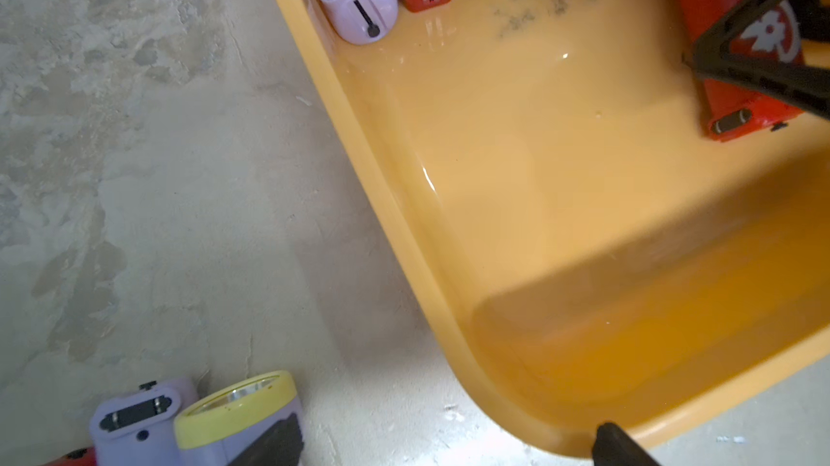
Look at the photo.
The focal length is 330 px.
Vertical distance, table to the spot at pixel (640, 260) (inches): 0
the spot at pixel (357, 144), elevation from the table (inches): 3
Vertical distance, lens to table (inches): 7
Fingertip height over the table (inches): 3
